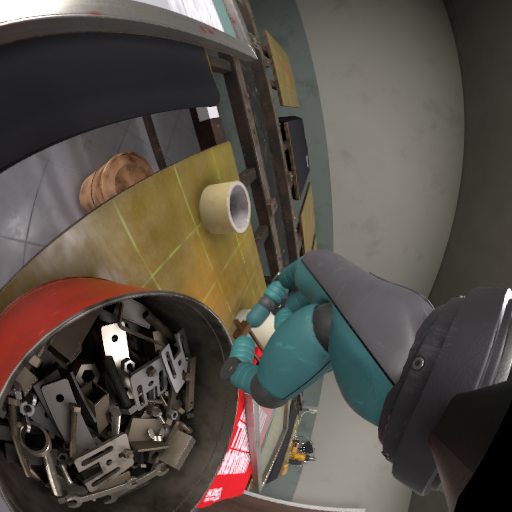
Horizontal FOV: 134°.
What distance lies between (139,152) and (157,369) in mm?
1445

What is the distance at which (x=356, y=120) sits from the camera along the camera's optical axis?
67.04 inches

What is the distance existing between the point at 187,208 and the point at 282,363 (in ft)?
0.834

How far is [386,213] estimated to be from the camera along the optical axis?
2.175 m

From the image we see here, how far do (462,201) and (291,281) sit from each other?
2765 mm

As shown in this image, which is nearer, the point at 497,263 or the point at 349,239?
the point at 497,263

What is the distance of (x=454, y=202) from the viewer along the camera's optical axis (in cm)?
173.9

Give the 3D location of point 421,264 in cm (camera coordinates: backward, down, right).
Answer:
(-236.4, 11.5, 224.2)

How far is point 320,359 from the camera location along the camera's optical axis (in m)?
0.074

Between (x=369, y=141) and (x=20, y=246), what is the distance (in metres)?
2.737

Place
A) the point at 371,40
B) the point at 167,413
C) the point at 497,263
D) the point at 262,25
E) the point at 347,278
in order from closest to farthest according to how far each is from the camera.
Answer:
the point at 347,278 < the point at 167,413 < the point at 497,263 < the point at 371,40 < the point at 262,25

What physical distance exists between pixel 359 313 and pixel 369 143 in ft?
7.759

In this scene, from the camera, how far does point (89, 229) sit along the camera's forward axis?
0.152 meters

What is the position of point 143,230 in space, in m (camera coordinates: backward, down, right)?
(-0.215, -0.028, -0.122)

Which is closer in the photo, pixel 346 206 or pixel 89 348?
pixel 89 348

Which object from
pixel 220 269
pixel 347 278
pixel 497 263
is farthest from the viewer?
pixel 497 263

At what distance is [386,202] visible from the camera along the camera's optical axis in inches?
82.72

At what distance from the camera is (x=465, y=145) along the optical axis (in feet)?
4.287

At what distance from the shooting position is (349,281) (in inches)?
3.12

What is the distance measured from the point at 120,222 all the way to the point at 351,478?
347.4 cm

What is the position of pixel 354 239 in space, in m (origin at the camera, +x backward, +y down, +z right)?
(-2.521, -0.205, 1.225)

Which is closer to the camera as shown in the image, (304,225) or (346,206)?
(304,225)

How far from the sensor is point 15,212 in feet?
1.676
